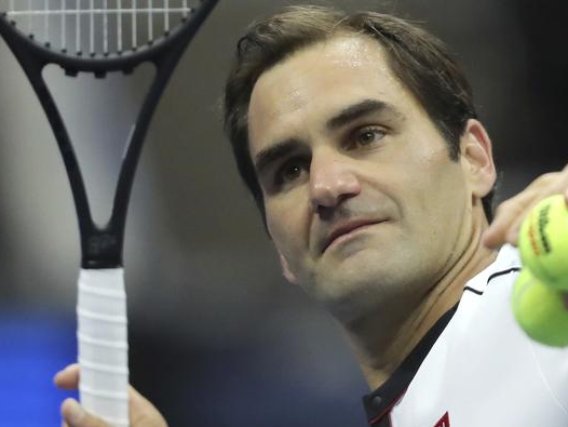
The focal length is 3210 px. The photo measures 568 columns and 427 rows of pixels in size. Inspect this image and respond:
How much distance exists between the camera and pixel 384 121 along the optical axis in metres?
6.94

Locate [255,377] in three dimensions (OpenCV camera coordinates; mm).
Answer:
(-90, 514, 10052)

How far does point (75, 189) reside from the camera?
6.18 meters

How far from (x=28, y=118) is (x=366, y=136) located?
4100 mm

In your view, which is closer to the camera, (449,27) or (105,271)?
(105,271)

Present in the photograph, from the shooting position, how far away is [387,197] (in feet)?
21.8

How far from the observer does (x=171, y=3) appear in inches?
436

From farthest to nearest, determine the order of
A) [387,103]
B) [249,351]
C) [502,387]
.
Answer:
1. [249,351]
2. [387,103]
3. [502,387]

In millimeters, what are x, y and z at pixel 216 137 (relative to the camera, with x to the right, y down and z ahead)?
(-232, -260, 11049)

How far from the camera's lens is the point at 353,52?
7.28 m

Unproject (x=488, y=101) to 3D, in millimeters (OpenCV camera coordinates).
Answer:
(684, -376, 10745)

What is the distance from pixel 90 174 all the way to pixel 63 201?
0.18 meters

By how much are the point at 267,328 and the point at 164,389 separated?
1.45 ft

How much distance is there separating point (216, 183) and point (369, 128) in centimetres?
398

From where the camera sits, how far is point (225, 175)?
1094 centimetres

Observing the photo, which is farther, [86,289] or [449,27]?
[449,27]

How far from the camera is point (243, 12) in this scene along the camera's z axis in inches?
444

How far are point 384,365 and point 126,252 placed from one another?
331 cm

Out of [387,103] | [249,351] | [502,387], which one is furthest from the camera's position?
[249,351]

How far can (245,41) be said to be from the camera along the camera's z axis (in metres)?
7.93

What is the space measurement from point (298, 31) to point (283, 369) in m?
2.75

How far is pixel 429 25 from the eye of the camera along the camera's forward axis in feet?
35.2
